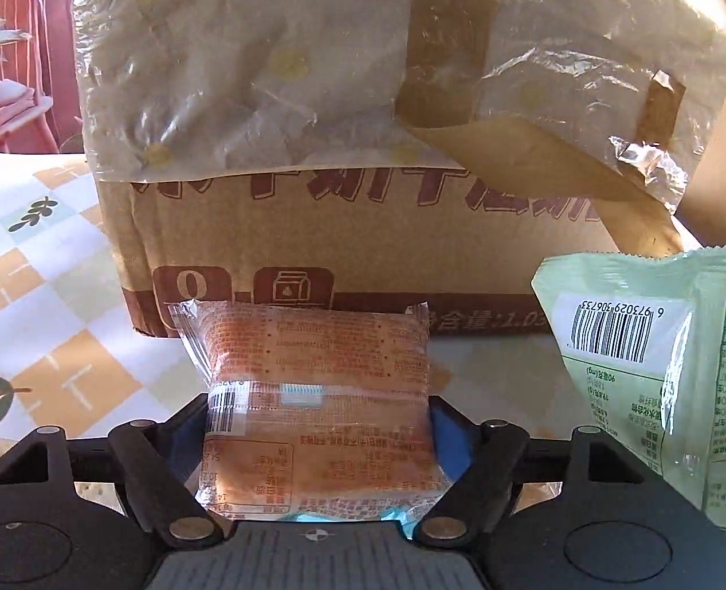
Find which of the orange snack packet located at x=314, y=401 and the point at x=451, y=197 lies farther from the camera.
the point at x=451, y=197
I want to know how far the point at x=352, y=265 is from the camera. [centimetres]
18.2 cm
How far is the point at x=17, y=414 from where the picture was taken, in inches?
5.9 in
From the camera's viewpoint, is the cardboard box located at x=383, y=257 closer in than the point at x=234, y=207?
no
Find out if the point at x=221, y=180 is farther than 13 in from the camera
no
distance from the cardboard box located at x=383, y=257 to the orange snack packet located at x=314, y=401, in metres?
0.083 m
